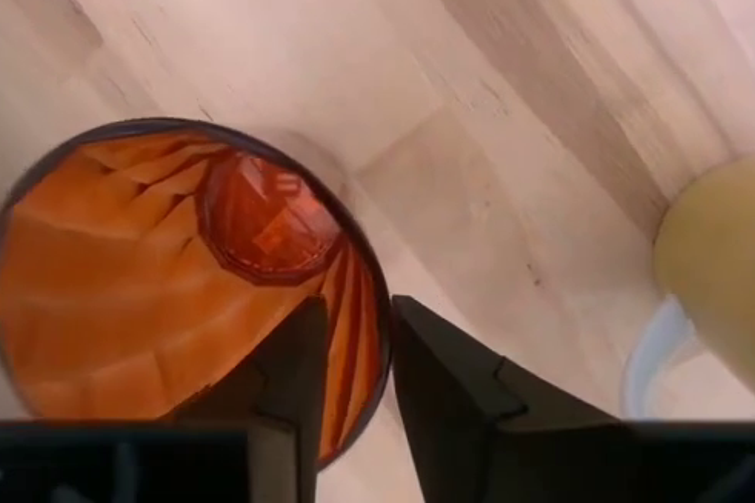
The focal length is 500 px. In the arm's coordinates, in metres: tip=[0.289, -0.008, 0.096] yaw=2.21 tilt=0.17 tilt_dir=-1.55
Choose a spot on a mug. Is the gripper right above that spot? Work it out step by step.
Mug: at (732, 251)
Going straight down, the gripper lands at: (378, 209)
Gap right in the image ≈ 0.121 m
Gap up in the image ≈ -0.004 m
Image right, in the arm's axes = (cos(yaw), sin(yaw)) = (cos(2.21), sin(2.21)) = (-0.597, 0.803)
Image up, in the arm's axes = (-sin(yaw), cos(yaw)) = (-0.803, -0.597)
Move = gap right × image right + gap up × image up = 0.121 × (-0.597, 0.803) + (-0.004) × (-0.803, -0.597) = (-0.069, 0.100) m
Goal = tip + move = (0.289, -0.008) + (-0.069, 0.100) = (0.220, 0.092) m
Length of the move = √((-0.069)² + 0.100²) = 0.121 m
Lined up (within 0.02 m)? 0.121 ≥ 0.02, so no
